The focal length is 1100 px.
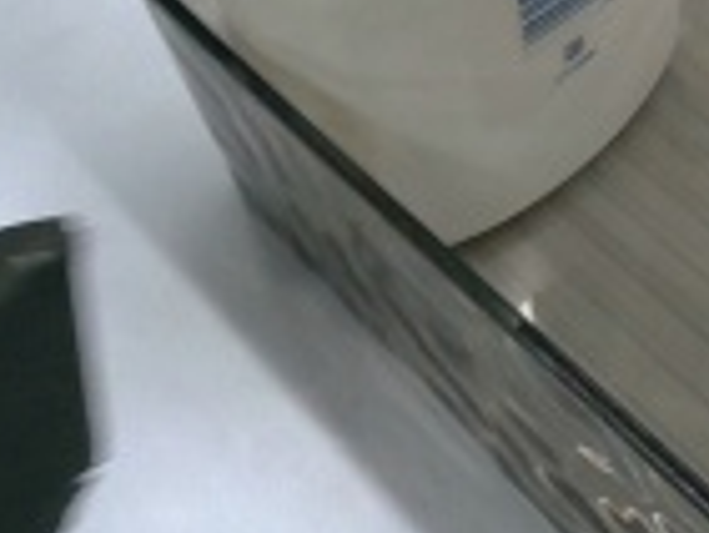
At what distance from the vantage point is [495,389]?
0.546 feet

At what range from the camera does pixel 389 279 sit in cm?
17.7

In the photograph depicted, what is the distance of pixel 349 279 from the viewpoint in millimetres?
207

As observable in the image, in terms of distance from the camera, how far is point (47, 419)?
0.08 metres

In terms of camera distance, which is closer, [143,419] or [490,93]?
[490,93]

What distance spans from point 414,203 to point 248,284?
0.05 metres

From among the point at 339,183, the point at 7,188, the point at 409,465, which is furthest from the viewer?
the point at 7,188

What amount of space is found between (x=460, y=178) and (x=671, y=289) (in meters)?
0.05

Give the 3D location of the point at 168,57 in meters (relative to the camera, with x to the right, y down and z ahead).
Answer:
(-0.045, -0.052, 0.278)

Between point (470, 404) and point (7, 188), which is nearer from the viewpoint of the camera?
point (470, 404)

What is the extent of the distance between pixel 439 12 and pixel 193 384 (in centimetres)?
9.8

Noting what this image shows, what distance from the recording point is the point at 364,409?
22.1 centimetres

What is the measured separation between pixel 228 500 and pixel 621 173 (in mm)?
106

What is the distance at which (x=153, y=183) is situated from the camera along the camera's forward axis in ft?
0.85

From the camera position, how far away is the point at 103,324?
242 millimetres

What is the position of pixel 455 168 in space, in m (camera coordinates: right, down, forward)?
(0.019, -0.019, 0.206)

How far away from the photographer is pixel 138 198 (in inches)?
10.14

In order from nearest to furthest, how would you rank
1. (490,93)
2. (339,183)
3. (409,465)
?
1. (339,183)
2. (490,93)
3. (409,465)

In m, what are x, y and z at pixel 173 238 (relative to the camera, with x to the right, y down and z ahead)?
(-0.039, -0.007, 0.250)

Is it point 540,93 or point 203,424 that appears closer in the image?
point 540,93

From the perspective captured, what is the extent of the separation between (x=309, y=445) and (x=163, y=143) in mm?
86

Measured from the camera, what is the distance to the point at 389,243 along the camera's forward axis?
0.526 ft

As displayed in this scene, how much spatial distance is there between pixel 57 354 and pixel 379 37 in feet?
0.33
